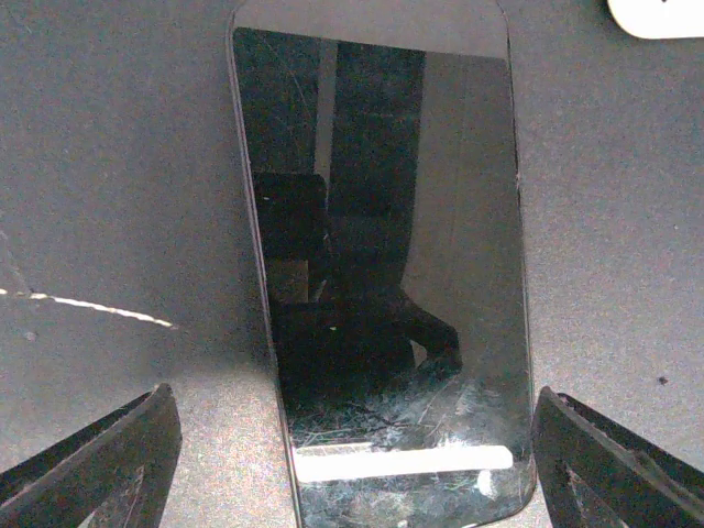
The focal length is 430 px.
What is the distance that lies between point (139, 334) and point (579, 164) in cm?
13.0

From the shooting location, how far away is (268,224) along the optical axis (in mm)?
108

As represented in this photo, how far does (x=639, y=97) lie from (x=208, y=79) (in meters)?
0.121

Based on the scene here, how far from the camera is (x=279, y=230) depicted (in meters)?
0.109

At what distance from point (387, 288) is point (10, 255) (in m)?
0.092

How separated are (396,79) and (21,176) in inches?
3.67

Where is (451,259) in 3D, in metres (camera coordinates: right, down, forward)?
(0.028, -0.002, 0.122)

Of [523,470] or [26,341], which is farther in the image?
[523,470]

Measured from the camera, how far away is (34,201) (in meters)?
0.100

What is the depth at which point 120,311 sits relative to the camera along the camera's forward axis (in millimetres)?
107

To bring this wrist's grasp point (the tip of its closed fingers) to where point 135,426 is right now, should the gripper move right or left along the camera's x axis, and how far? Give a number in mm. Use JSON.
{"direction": "left", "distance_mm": 40}

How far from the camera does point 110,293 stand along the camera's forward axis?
4.19 inches

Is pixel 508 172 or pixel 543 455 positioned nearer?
pixel 543 455

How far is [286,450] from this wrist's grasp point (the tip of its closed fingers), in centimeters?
3.2

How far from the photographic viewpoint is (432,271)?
0.396ft

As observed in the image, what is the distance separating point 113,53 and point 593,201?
0.133 m

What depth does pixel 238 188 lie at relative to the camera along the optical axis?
0.108 m

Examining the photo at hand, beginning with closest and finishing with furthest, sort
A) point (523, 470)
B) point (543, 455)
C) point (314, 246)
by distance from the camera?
point (543, 455) → point (314, 246) → point (523, 470)

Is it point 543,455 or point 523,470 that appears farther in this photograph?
point 523,470

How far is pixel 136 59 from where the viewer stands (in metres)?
0.100

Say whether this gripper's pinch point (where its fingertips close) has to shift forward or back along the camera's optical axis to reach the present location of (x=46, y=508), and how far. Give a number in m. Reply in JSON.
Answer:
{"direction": "back", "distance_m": 0.039}

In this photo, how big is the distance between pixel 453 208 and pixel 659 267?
0.238ft

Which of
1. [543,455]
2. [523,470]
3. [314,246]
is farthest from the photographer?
[523,470]

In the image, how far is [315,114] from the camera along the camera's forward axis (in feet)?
0.354

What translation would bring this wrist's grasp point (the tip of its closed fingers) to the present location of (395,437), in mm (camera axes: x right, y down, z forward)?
(11, 15, 26)

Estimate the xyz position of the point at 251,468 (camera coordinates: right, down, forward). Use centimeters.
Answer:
(-2.8, 5.6, 11.9)

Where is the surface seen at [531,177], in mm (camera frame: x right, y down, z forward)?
(51, -26, 123)
